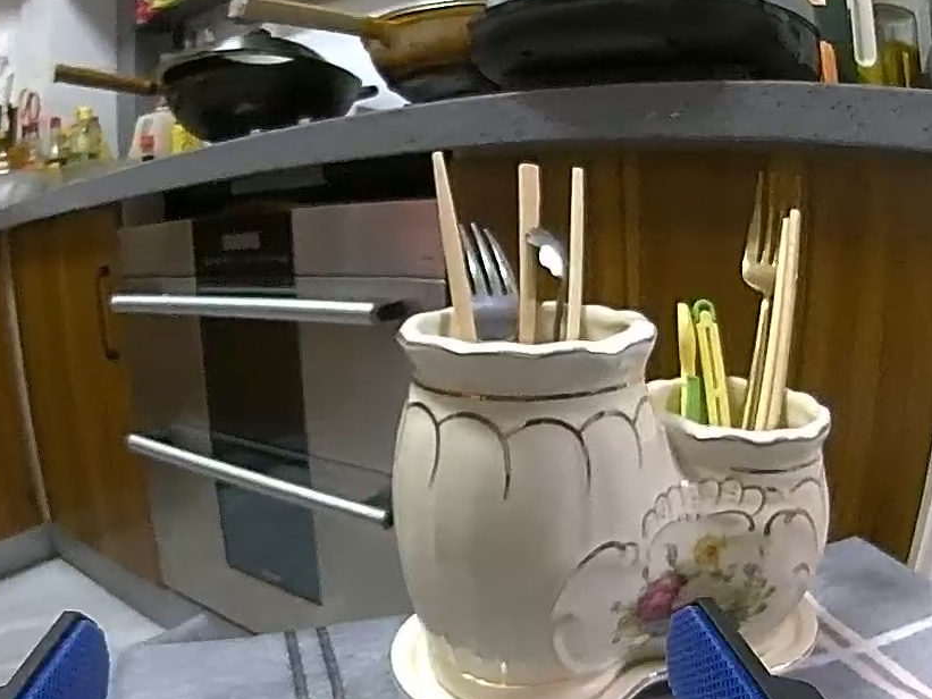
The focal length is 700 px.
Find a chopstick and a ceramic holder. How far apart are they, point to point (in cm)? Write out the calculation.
Chopstick: pixel (455, 255), depth ~ 25.4 cm
Ceramic holder: pixel (531, 455), depth ~ 19.8 cm
Offset in the image plane ~ 7.3 cm
Depth offset = 25.4 - 19.8 = 5.6 cm
Distance = sqrt(offset in the image plane**2 + depth offset**2) = sqrt(7.3**2 + 5.6**2) = 9.2 cm
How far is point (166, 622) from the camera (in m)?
1.193
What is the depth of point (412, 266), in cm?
66.2
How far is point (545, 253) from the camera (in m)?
0.255
